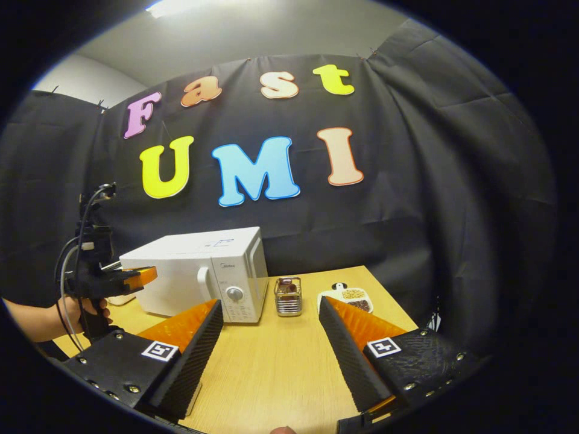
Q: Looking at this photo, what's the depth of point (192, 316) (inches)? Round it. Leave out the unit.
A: 4
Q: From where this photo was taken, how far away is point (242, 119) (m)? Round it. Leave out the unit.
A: 0.76
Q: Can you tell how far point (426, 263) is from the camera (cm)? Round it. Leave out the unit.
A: 73
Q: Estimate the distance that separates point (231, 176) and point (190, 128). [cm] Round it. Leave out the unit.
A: 36
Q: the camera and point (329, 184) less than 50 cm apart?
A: Nope
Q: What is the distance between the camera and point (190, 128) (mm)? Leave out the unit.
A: 740
